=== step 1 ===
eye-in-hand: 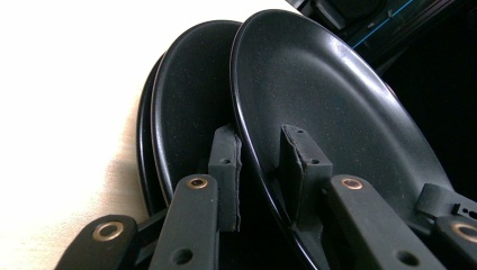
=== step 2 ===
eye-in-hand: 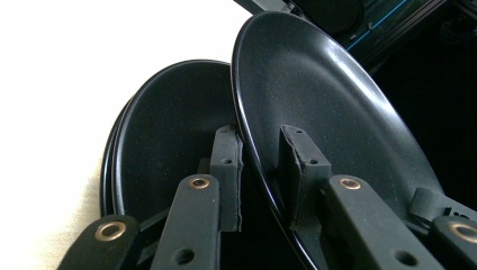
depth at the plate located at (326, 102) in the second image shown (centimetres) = 21.2
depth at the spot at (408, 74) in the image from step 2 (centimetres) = 134.7
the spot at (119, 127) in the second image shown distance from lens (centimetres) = 11.7
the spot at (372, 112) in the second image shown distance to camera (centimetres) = 23.0
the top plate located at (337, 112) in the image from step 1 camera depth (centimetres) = 20.8
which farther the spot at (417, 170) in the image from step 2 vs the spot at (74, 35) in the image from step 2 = spot at (417, 170) in the image from step 2
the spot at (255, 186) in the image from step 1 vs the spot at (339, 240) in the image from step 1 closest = spot at (339, 240) in the image from step 1
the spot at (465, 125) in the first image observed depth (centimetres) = 108.5
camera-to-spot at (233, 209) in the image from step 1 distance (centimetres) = 7.6
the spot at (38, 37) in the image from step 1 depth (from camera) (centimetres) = 11.9
